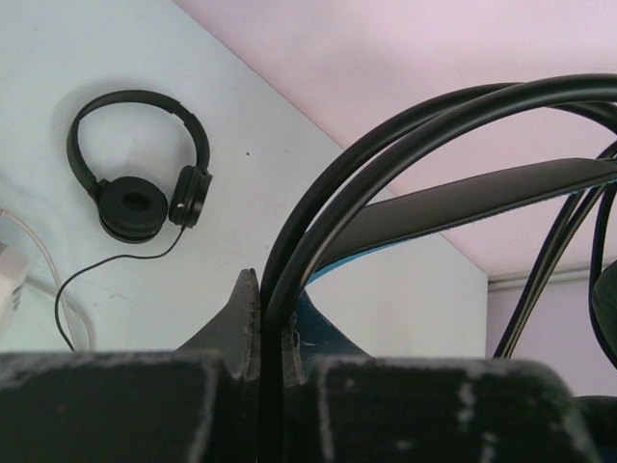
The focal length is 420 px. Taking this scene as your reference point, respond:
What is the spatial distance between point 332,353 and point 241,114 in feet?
1.823

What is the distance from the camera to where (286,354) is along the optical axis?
0.082 meters

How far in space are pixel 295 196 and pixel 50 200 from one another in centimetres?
33.2

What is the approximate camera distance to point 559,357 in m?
0.836

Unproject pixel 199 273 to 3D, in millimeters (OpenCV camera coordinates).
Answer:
(-131, 50, 487)

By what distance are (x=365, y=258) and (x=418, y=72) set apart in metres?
0.297

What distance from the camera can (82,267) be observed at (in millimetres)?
401

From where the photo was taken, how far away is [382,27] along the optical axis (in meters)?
0.534

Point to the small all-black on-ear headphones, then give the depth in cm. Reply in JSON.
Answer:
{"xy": [144, 183], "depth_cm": 43.2}

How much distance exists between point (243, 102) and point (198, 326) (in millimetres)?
325

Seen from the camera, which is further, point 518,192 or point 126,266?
point 126,266

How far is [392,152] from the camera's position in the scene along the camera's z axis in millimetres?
100

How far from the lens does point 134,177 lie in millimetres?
430

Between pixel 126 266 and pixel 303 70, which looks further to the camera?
pixel 303 70

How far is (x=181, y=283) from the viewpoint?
0.469 metres

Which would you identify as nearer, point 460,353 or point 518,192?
point 518,192

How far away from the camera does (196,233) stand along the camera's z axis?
0.497m

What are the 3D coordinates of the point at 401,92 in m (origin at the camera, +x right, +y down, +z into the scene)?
(0.133, -0.202, 0.610)
